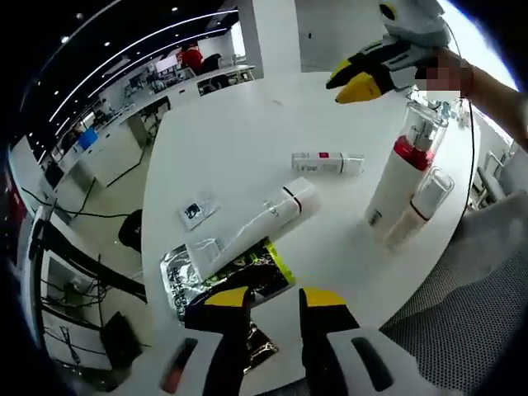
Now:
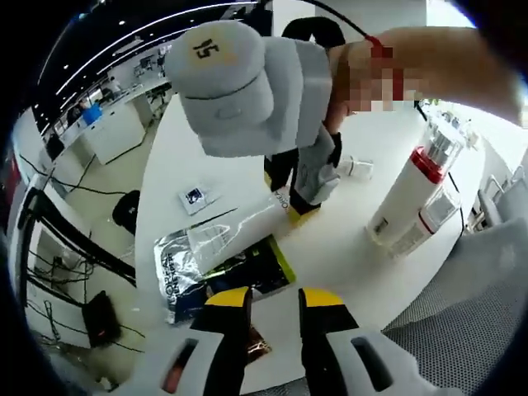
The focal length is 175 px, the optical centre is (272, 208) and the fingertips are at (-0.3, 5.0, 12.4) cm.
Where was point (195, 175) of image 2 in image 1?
[194, 188]
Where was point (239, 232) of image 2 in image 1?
[237, 240]
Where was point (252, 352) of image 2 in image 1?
[261, 353]
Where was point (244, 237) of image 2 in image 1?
[242, 244]
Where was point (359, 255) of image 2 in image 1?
[357, 250]
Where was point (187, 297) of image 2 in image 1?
[194, 306]
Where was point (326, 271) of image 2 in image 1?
[324, 269]
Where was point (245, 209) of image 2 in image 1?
[241, 216]
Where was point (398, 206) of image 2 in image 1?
[389, 197]
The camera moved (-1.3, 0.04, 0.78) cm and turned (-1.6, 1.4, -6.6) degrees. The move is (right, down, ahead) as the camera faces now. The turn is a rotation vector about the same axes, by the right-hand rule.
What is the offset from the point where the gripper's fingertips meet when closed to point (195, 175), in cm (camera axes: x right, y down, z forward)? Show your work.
Match in image 1: (194, 188)
Lens distortion: small
Corrected for the turn = (194, 188) rotated by (1.6, -1.4, 6.6) degrees = (192, 174)
Parallax in x = 192 - 195 = -3 px, too small to triangulate
Estimated depth ≈ 27.9 cm
Right of the camera ≈ -13.2 cm
Down from the camera ≈ -5.8 cm
From the fingertips = (right, down, depth) - fingertips = (-13.2, -5.8, 27.9) - (-0.3, 5.0, 12.4) = (-12.9, -10.8, 15.5) cm
Would closing now pinch that exact spot? no
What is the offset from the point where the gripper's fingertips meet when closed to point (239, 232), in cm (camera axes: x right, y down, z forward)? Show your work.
Match in image 1: (237, 240)
Lens distortion: small
Corrected for the turn = (237, 240) rotated by (1.6, -1.4, 6.6) degrees = (230, 231)
Parallax in x = 230 - 239 = -9 px, too small to triangulate
Estimated depth ≈ 19.7 cm
Right of the camera = (x - centre x) · depth / focal length = (239 - 272) · 19.7 / 175 = -3.7 cm
Down from the camera = (y - centre y) · depth / focal length = (232 - 208) · 19.7 / 175 = 2.7 cm
From the fingertips = (right, down, depth) - fingertips = (-3.7, 2.7, 19.7) - (-0.3, 5.0, 12.4) = (-3.4, -2.3, 7.3) cm
Would closing now pinch that exact spot? no
